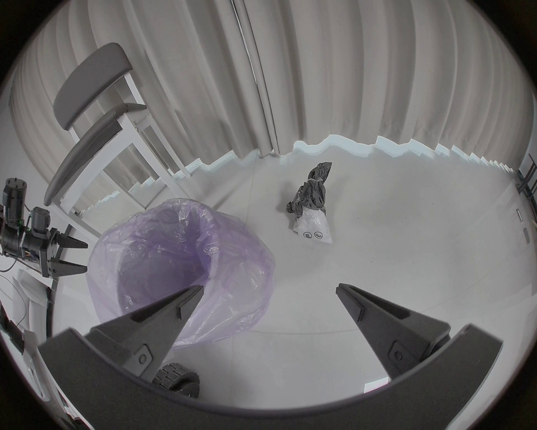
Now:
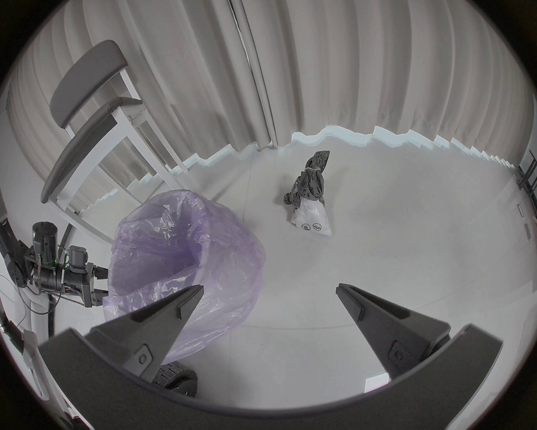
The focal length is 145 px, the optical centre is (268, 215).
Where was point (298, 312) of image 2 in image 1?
[299, 317]
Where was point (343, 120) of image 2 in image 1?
[345, 130]
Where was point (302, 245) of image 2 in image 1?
[303, 252]
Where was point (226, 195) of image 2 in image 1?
[229, 201]
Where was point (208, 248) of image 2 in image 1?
[217, 260]
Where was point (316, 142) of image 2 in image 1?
[318, 151]
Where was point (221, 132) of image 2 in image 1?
[225, 139]
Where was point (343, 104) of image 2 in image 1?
[344, 112]
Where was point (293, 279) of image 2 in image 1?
[295, 285]
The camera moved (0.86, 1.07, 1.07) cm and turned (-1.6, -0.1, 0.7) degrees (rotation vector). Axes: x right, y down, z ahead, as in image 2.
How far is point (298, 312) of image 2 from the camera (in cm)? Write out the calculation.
Same point in image 1: (299, 317)
Lens distortion: too large to triangulate
Depth by eye ≈ 28.6 cm
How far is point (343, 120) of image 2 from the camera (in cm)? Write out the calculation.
Same point in image 1: (345, 130)
Lens distortion: too large to triangulate
Depth by eye ≈ 54.2 cm
